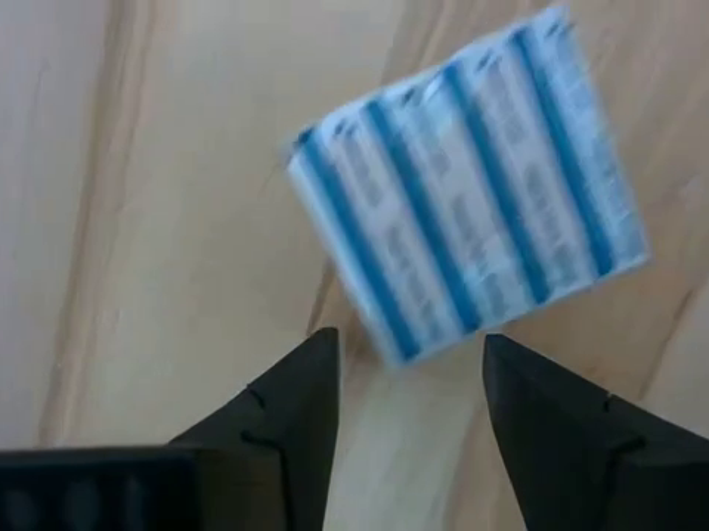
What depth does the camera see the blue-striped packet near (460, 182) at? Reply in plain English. The depth is 10.7 cm.
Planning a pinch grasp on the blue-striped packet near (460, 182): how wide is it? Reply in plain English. About 6.8 cm across.
